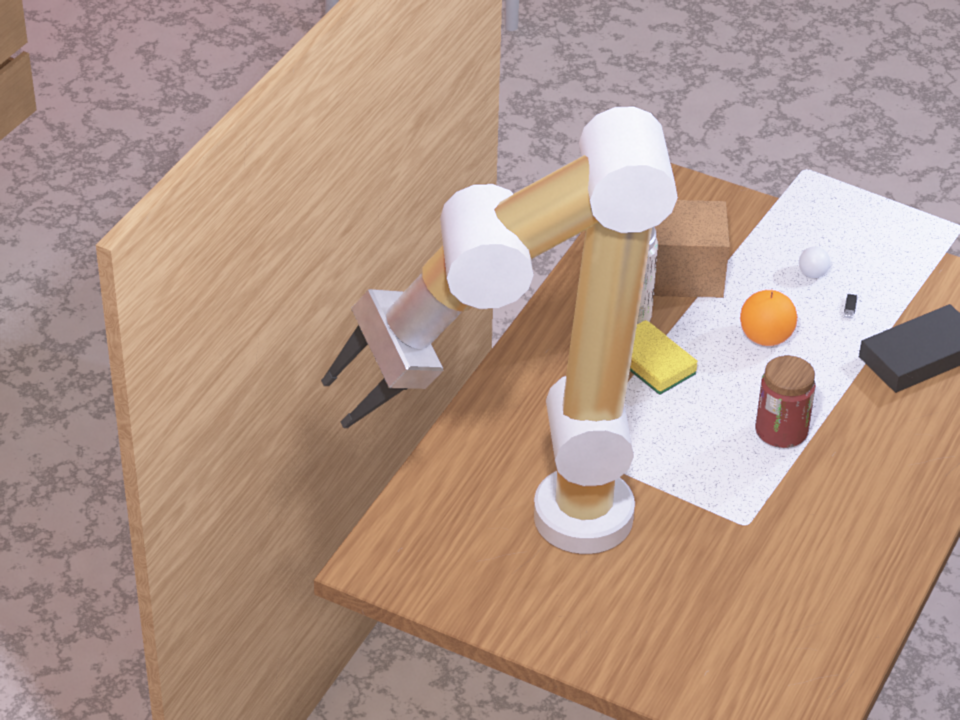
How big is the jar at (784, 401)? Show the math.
Real size ≈ 11.6 cm
Edge pixels: (778, 446), (792, 355)
Size in the image = √((792 - 778)² + (446 - 355)²) = 92 px
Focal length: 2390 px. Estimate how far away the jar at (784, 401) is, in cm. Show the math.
Depth = focal length · real size / size in the image = 2390 · 11.6 / 92 = 301.3 cm
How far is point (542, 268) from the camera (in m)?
4.432
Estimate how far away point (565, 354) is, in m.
3.119
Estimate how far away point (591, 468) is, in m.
2.774
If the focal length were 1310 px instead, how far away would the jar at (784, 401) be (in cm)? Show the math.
Depth = focal length · real size / size in the image = 1310 · 11.6 / 92 = 165.2 cm
